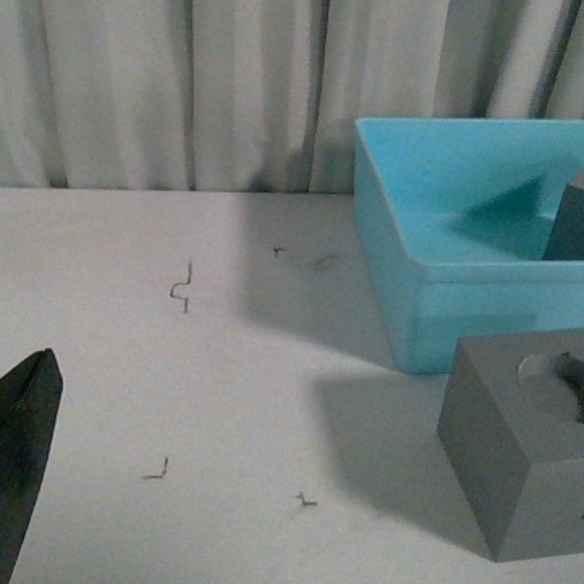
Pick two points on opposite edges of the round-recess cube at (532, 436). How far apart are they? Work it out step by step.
Physical size ≈ 11.7 cm
Edges: (525, 334), (541, 556)
Size in the image = √((541 - 525)² + (556 - 334)²) = 223 px
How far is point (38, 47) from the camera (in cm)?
58.9
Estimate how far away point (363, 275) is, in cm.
55.7
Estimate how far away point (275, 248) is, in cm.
59.1
